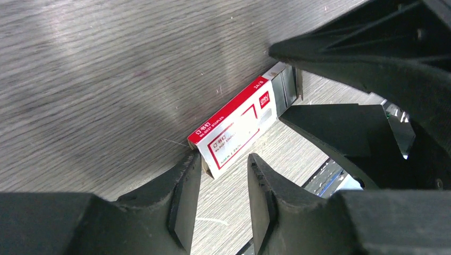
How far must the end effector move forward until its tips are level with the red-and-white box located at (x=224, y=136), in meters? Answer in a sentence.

The approach depth from the fingertips to the red-and-white box located at (x=224, y=136) is about 0.006 m.

